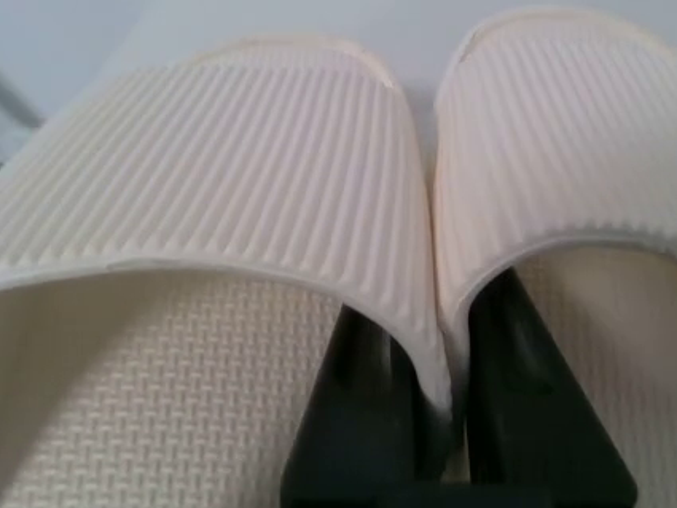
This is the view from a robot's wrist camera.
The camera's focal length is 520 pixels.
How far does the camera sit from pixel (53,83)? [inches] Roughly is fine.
approximately 30in

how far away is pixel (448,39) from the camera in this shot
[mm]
approximately 255mm

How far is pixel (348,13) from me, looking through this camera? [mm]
approximately 273mm

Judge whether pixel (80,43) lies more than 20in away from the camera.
yes

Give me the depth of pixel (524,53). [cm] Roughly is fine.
approximately 13cm

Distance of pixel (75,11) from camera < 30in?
yes

